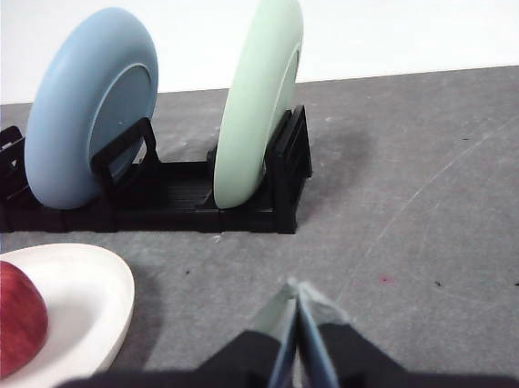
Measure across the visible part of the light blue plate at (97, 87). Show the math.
True size ≈ 17.7 cm
Edges: (31, 190), (143, 27)
Size in the image = sqrt((143 - 31)^2 + (190 - 27)^2) = 198 px
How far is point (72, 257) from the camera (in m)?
0.337
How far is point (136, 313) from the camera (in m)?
0.307
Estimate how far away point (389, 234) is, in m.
0.346
